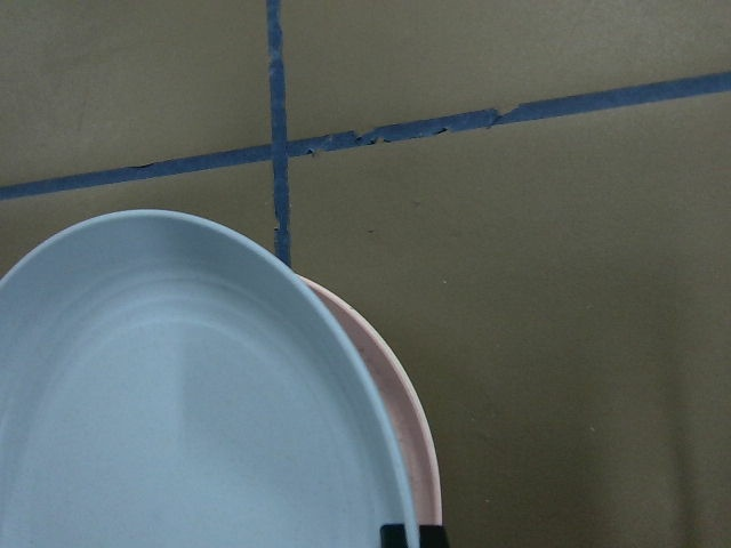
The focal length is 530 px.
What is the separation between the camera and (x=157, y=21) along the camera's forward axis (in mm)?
356

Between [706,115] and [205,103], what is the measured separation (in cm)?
28.4

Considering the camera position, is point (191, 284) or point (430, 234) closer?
point (191, 284)

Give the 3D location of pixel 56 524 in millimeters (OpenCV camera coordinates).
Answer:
(-127, 103, 215)

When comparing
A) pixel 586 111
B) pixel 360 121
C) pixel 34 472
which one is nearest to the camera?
pixel 34 472

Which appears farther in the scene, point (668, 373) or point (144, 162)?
point (144, 162)

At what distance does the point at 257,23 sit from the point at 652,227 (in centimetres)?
26.1

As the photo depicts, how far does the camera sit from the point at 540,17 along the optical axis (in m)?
0.29

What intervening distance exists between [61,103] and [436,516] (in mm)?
361

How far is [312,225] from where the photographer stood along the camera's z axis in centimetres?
30.7

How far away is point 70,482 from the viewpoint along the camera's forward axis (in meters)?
0.21

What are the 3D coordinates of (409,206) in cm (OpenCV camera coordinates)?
(2.4, -3.7, 29.4)

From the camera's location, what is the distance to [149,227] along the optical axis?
0.20 metres

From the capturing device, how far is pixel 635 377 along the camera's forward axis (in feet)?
0.83

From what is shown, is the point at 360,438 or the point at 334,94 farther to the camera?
the point at 334,94

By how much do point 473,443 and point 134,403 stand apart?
0.531ft

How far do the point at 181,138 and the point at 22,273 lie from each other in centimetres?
15.7

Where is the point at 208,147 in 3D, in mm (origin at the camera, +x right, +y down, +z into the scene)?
(-100, -78, 332)

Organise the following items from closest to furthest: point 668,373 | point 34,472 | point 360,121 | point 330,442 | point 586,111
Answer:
point 330,442 → point 34,472 → point 668,373 → point 586,111 → point 360,121

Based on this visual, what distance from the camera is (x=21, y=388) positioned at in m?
0.23

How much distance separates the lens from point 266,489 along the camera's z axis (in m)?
0.19

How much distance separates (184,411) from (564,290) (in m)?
0.19

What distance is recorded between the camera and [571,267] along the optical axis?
0.878ft
